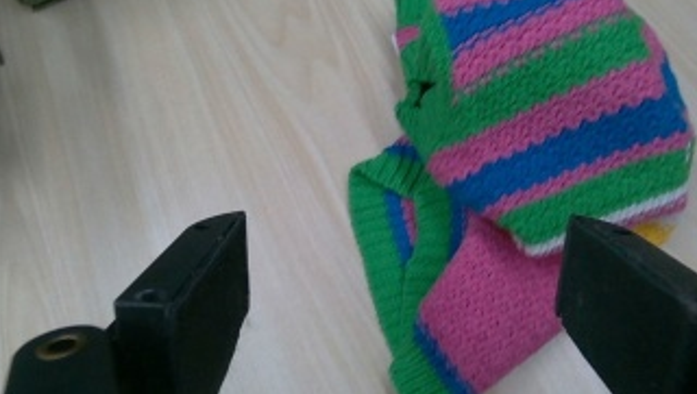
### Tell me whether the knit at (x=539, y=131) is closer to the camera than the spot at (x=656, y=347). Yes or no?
No

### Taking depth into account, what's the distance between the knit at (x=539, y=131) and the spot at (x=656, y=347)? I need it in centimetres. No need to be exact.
11

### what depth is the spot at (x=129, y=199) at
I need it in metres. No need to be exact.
0.24

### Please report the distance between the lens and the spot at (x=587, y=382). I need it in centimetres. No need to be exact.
18

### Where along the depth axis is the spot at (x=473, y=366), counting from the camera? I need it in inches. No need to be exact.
7

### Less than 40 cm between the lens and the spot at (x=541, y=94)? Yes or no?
Yes

